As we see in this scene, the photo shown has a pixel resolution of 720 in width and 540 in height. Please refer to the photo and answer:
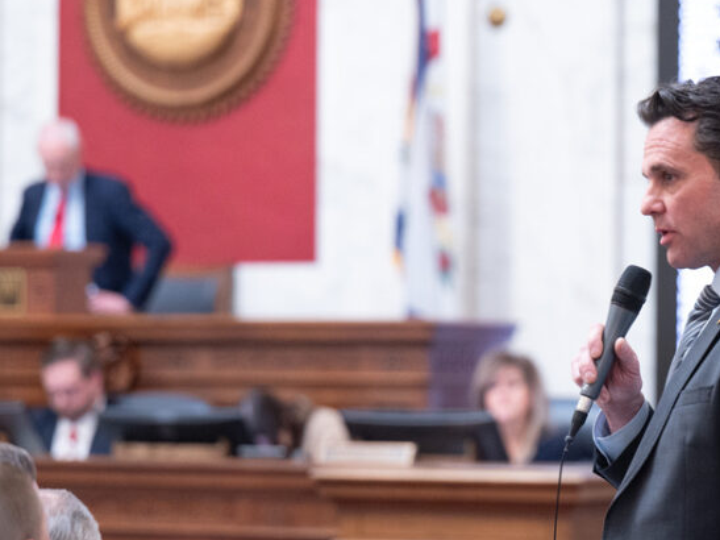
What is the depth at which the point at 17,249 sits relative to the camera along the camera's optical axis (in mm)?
15676

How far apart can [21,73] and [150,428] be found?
848 cm

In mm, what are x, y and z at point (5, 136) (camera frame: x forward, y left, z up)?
(19659, 2087, 788)

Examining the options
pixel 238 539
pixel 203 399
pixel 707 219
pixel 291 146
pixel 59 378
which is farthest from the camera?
pixel 291 146

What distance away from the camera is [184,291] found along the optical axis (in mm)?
17286

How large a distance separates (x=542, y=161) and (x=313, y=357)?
2.41 m

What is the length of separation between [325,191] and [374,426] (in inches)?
308

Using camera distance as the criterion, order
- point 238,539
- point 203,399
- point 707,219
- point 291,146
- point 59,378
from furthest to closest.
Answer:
1. point 291,146
2. point 203,399
3. point 59,378
4. point 238,539
5. point 707,219

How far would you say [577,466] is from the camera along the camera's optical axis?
10362mm

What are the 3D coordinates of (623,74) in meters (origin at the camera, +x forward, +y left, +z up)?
(17.29, -1.37, 1.02)

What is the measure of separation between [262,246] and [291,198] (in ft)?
1.09

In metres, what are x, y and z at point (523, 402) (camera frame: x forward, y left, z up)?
(12.34, -0.61, -0.49)

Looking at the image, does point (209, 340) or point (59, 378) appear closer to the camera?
point (59, 378)

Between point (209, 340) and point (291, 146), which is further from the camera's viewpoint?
point (291, 146)

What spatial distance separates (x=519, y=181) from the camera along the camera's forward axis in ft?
58.0

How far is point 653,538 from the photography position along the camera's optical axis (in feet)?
15.8

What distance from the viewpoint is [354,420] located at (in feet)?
35.7

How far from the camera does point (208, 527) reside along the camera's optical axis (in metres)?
10.9

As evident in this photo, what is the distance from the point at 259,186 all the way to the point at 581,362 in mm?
13989

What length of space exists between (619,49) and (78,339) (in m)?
3.53

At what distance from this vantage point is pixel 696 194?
4929mm

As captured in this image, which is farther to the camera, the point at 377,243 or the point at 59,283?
the point at 377,243

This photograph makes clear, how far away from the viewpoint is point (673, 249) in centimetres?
504
